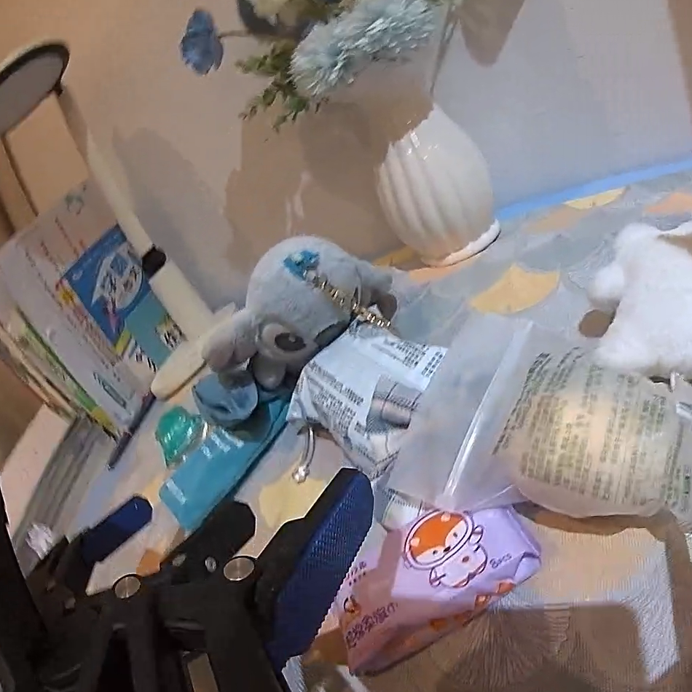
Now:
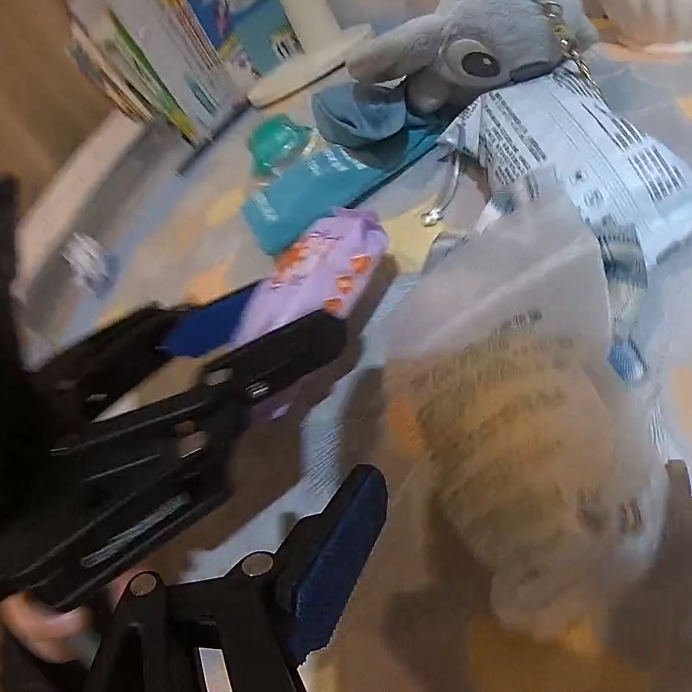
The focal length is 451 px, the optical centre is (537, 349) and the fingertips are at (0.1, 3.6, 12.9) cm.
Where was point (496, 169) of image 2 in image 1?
[333, 425]
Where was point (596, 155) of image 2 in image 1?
[396, 382]
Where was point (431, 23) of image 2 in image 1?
[242, 318]
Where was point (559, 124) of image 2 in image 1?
[363, 369]
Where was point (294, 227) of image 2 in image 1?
[201, 506]
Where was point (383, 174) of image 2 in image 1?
[259, 447]
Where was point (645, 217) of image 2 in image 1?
[446, 419]
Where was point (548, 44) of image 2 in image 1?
[332, 309]
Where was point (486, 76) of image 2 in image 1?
[298, 350]
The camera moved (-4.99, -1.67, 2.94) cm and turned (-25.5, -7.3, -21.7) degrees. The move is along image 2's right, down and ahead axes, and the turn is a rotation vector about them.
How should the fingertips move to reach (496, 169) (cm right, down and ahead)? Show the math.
Same point in image 1: (333, 425)
Lens distortion: too large to triangulate
Estimated depth: about 16.6 cm
Right of the camera: about -1.6 cm
Down from the camera: about -7.1 cm
Offset = (right, down, depth) - fingertips = (-1.6, -7.1, 16.6) - (0.1, 3.6, 12.9) = (-1.7, -10.7, 3.7) cm
If I closed now, would that point be between the fingertips? no
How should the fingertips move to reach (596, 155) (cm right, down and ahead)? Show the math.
Same point in image 1: (396, 382)
Lens distortion: too large to triangulate
Estimated depth: about 15.0 cm
Right of the camera: about 2.1 cm
Down from the camera: about -7.0 cm
Offset = (right, down, depth) - fingertips = (2.1, -7.0, 15.0) - (0.1, 3.6, 12.9) = (2.0, -10.6, 2.1) cm
If I closed now, would that point be between the fingertips? no
